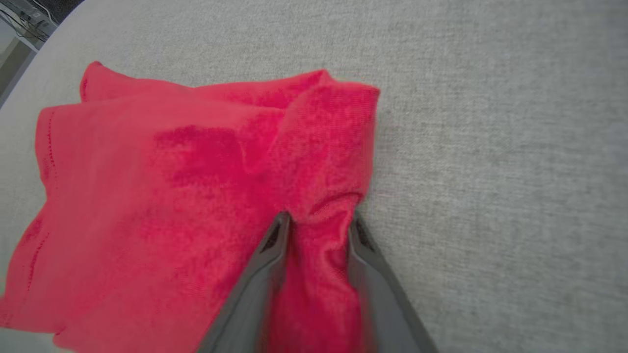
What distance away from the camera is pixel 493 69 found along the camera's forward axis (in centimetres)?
9.3

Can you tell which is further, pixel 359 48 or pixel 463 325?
pixel 359 48

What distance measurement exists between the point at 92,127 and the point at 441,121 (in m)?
0.17

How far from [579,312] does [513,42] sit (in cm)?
9.8

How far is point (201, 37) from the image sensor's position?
0.586 feet

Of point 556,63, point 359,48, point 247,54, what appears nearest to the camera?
point 556,63

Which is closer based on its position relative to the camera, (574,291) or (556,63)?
(574,291)

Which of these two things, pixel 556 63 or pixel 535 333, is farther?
pixel 556 63

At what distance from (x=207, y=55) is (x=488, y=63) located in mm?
167

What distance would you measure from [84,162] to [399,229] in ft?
0.52

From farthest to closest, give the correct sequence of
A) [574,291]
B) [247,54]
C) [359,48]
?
[247,54] → [359,48] → [574,291]

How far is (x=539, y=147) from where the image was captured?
0.08 m

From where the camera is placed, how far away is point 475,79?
0.09m

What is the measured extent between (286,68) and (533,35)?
11.1 centimetres

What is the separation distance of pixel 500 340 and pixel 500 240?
0.03 metres

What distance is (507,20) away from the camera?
0.10 metres

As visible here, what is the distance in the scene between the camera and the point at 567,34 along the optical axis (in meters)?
0.09

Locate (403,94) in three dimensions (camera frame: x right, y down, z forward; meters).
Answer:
(0.038, -0.034, 0.103)

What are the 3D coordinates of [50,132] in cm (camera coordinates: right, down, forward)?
(-15.6, -2.5, 13.5)

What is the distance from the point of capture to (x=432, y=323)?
0.07m

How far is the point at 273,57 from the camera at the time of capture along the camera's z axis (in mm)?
141

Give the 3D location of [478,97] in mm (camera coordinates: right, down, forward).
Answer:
(63, -30, 91)

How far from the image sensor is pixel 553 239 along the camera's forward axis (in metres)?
0.07
